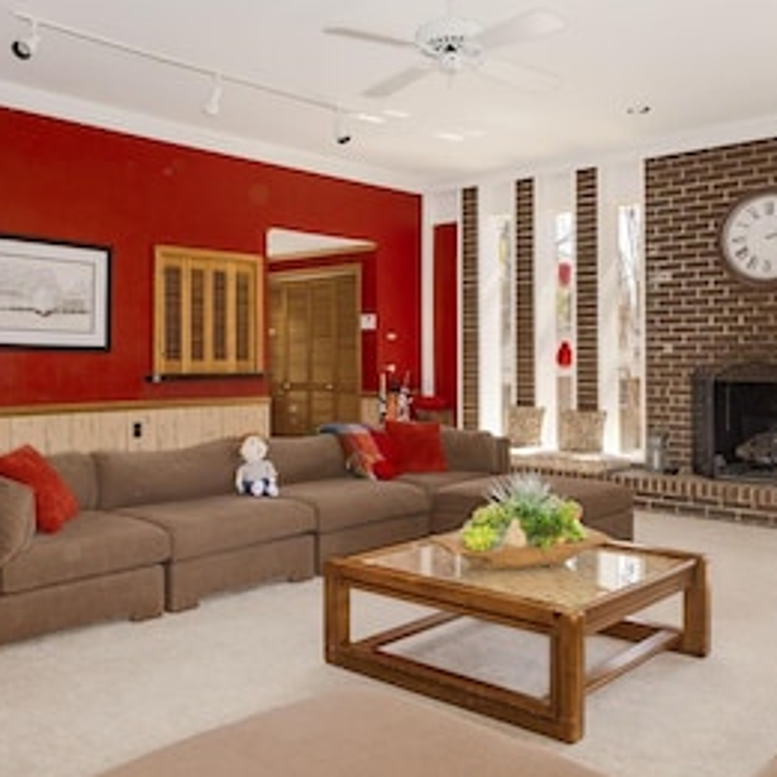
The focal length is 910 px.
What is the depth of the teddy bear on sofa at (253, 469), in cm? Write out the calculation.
Edges: (256, 434), (256, 497)
True size ≈ 35.8 cm
Size in the image = 497 - 434 = 63 px
Distance = focal length · true size / size in the image = 910 · 35.8 / 63 = 517.1 cm
